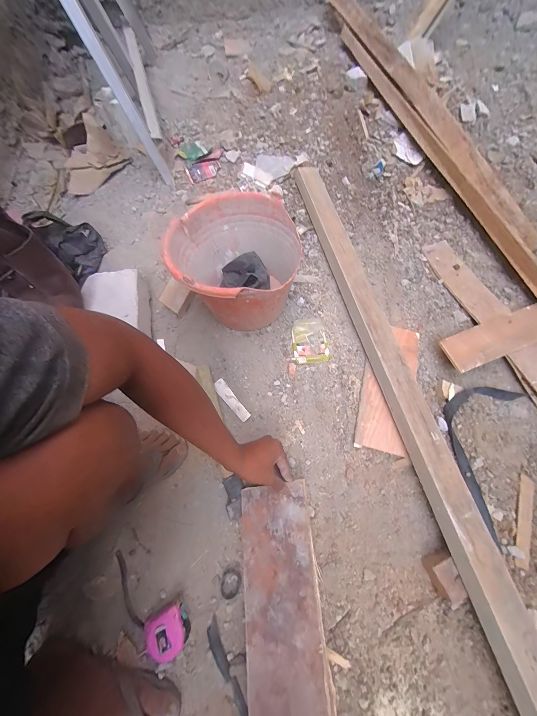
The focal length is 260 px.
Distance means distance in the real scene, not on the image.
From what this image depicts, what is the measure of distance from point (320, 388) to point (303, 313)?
19.8 cm

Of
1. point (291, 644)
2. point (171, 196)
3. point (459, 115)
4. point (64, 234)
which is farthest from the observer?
point (459, 115)

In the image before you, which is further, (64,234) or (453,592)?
(64,234)

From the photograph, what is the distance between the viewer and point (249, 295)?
0.491 metres

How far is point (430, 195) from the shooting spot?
0.827m

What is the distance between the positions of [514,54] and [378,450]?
1671 millimetres

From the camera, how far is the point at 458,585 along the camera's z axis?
0.444m

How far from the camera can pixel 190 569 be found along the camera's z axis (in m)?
0.491

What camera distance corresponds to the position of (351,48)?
1.071 m

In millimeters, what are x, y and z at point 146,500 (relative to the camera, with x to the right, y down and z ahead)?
(-240, 282, 523)

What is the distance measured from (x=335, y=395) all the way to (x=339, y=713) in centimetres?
50.7

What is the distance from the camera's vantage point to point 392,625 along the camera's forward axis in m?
0.454

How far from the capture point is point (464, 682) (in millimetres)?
428

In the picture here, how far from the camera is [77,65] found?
1266mm

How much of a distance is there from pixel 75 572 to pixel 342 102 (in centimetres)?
158.4

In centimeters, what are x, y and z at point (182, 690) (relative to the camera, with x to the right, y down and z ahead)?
(-13.8, 53.3, 42.5)

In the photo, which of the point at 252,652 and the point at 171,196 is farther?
the point at 171,196

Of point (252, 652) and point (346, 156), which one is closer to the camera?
point (252, 652)

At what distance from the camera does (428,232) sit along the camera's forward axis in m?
0.774

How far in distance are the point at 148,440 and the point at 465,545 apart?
597 millimetres

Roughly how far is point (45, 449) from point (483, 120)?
4.808 feet

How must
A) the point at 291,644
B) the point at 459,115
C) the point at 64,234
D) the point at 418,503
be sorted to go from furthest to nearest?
1. the point at 459,115
2. the point at 64,234
3. the point at 418,503
4. the point at 291,644

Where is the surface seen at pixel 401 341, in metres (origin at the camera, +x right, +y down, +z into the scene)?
(0.314, -0.039, 0.623)
